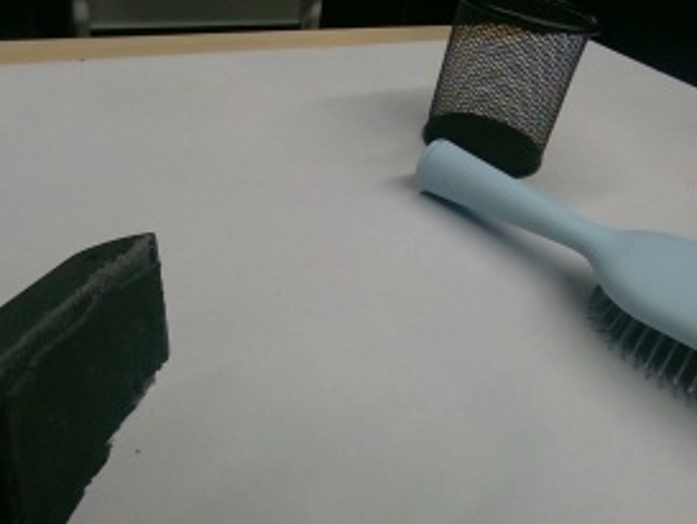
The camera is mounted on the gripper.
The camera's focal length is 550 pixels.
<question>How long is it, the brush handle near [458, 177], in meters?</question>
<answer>0.103m.</answer>
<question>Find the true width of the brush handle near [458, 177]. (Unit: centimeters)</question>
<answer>2.1cm.</answer>
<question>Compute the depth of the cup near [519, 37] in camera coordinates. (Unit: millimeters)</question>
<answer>301mm.</answer>
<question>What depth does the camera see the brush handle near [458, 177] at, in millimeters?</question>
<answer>294mm.</answer>
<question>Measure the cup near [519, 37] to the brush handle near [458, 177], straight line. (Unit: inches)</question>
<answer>3.3in.</answer>
